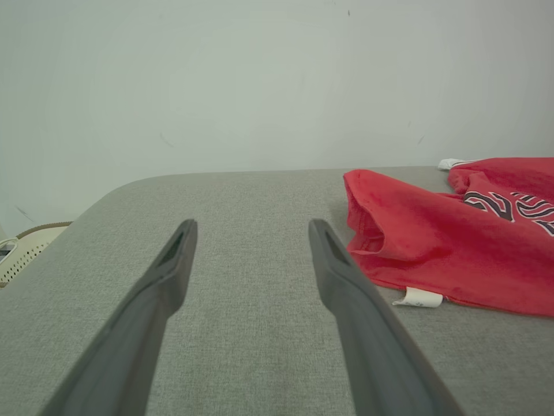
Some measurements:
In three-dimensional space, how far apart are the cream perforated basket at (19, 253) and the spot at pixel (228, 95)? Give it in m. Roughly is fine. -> 0.65m
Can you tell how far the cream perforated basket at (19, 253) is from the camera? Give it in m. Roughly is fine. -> 0.63m
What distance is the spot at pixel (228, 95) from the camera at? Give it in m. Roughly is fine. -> 0.55m
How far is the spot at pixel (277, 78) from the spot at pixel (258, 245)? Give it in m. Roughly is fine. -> 0.39m
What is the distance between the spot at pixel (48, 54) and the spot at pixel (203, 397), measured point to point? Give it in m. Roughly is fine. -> 0.68m
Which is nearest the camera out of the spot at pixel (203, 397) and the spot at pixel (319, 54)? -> The spot at pixel (203, 397)
